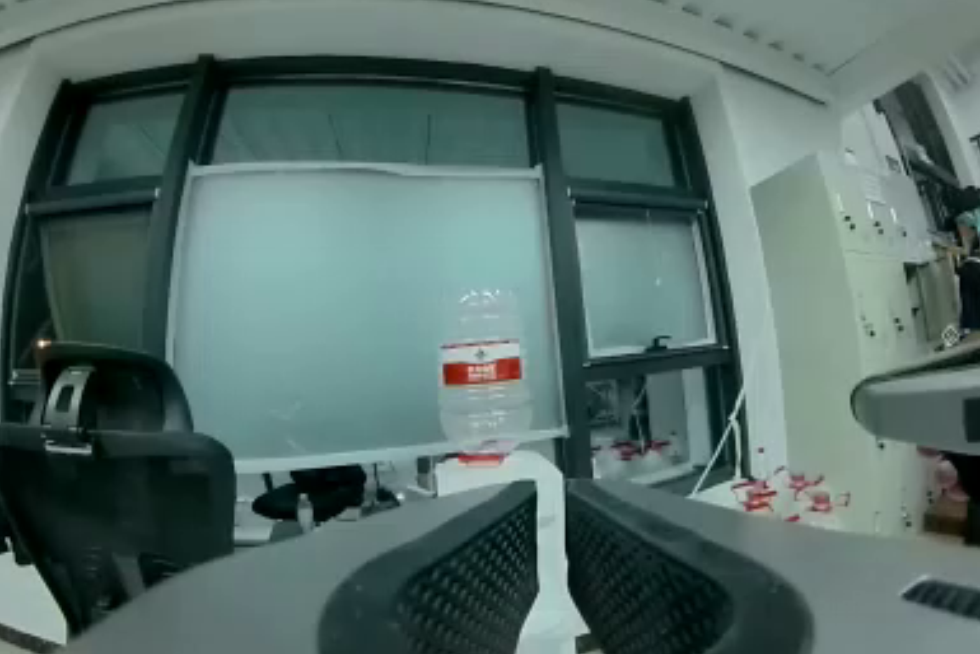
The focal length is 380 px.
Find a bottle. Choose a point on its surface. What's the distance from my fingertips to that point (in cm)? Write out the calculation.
Where the fingertips would meet: pixel (567, 470), depth ≈ 11.0 cm
Bottle: pixel (484, 408), depth ≈ 88.1 cm
Ahead = object depth - fingertip depth = 88.1 - 11.0 = 77.1 cm
Right of the fingertips ≈ -14.2 cm
Down from the fingertips ≈ 21.8 cm
Distance = √(ahead² + right² + down²) = √(77.1² + (-14.2)² + 21.8²) = 81.4 cm
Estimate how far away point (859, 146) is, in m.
2.350
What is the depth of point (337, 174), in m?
1.479
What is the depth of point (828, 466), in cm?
130.8
